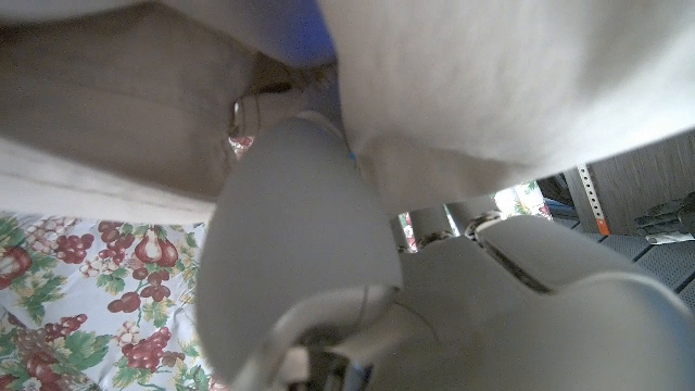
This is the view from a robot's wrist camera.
straight-line distance the point at (95, 223) to the point at (187, 324) (m)	0.280
depth to the point at (95, 223) (m)	0.506
the point at (187, 324) depth value (m)	0.579
camera depth of the point at (72, 351) (m)	0.497
